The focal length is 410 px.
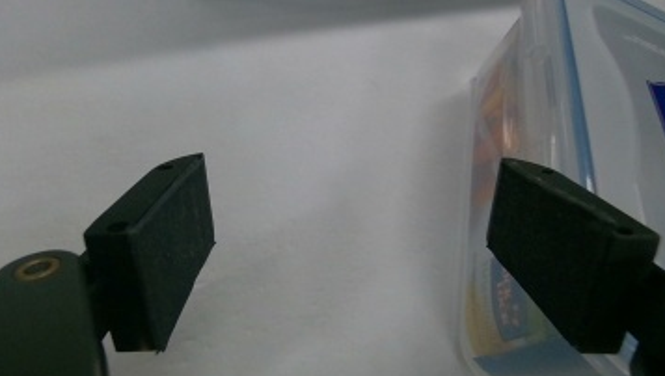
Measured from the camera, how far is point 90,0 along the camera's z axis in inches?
7.12

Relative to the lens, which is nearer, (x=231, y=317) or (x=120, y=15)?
(x=231, y=317)

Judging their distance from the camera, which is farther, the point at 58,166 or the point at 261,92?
the point at 261,92

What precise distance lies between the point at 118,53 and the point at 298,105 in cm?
8.1

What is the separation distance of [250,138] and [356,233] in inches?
2.35

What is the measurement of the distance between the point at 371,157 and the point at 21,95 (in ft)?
0.466

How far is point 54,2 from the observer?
0.571 feet

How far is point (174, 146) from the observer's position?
158 millimetres

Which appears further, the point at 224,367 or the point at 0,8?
the point at 0,8

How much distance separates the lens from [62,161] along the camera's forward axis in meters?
0.142

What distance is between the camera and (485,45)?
26.7cm

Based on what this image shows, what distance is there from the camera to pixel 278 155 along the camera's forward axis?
17.1 centimetres

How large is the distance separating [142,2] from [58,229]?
0.387 ft

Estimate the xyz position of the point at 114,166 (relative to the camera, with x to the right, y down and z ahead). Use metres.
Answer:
(-0.080, -0.008, 0.147)

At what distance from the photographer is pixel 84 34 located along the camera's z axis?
0.562 ft

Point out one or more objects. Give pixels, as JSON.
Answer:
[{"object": "container", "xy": [582, 155]}]

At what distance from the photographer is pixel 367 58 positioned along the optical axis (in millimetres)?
222

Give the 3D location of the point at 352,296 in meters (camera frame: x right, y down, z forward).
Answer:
(0.008, 0.041, 0.151)
